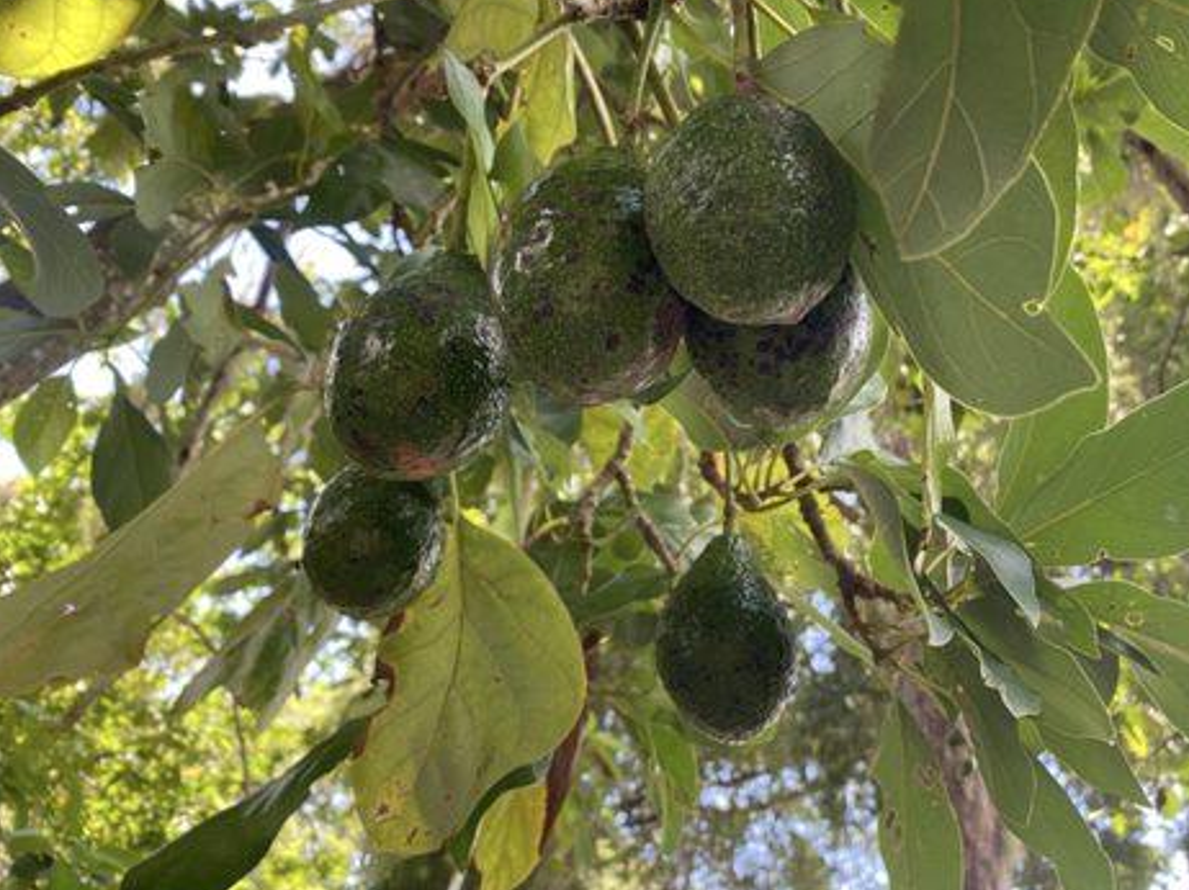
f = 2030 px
| real length of the avocado at pixel (588, 284) | 9.3 cm |
| the hanging avocado at pixel (420, 371) est. width | 7.2 cm |
| width (the yellowing leaf at pixel (467, 693)) | 9.2 cm |
| the avocado at pixel (588, 284) grip opening | 6.4 cm |
| the avocado at pixel (588, 284) z distance from camera | 76.1 cm |
| the yellowing leaf at pixel (467, 693) range from camera | 91.5 cm |
| farther one between the hanging avocado at pixel (420, 371) and the leaf at pixel (968, 83) | the hanging avocado |
